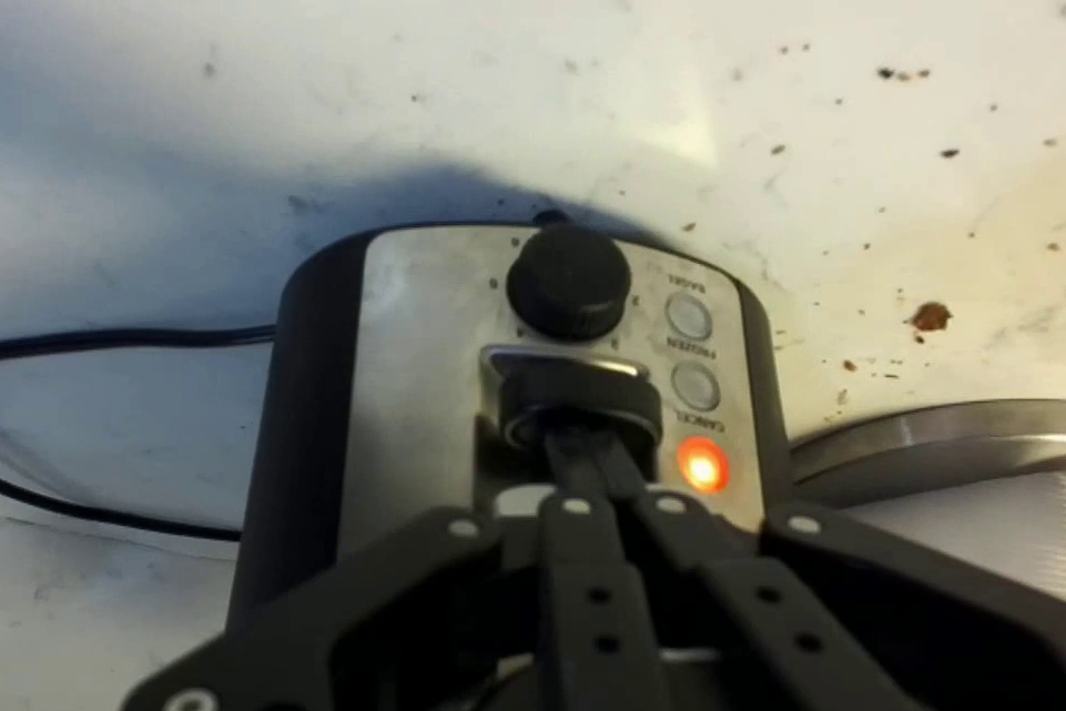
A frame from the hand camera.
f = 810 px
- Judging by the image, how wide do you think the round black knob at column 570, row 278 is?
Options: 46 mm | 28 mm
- 28 mm
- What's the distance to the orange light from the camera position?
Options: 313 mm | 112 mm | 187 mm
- 187 mm
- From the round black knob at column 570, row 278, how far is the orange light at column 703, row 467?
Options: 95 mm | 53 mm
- 53 mm
